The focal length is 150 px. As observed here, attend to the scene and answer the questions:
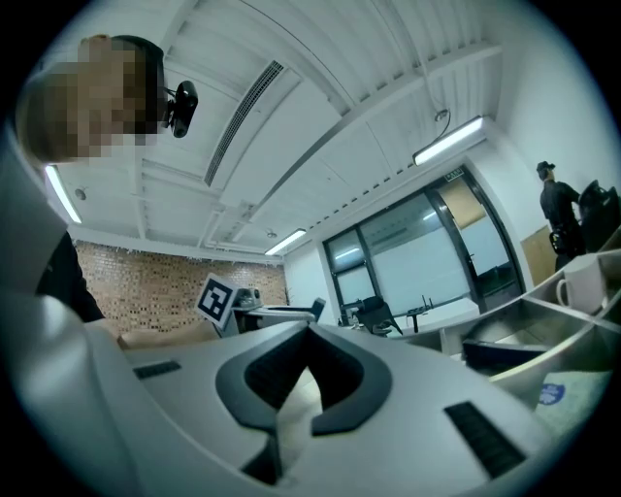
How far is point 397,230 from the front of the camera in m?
2.727

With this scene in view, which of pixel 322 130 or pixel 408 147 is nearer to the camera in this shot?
pixel 322 130

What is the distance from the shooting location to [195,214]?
7.028 ft

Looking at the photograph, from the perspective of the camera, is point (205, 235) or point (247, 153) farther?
point (205, 235)

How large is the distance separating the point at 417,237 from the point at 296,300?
318.3 cm

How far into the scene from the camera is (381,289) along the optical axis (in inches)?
107.87

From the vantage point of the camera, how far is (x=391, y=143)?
1.746m

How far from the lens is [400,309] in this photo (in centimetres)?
243.7

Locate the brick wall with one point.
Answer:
(156, 290)

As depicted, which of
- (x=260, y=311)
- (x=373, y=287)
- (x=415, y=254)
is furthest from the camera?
(x=373, y=287)

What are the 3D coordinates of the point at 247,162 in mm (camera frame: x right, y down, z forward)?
(-664, -886, 1336)

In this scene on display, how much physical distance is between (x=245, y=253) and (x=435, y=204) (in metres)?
4.455

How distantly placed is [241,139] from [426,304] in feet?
11.566

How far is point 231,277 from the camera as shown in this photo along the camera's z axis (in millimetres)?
3306

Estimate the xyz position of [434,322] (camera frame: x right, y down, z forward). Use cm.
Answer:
(169.4, 104.2, 154.1)

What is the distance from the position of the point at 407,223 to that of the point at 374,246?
2.695 ft

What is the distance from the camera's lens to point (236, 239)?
3.073 meters

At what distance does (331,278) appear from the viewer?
3373 mm
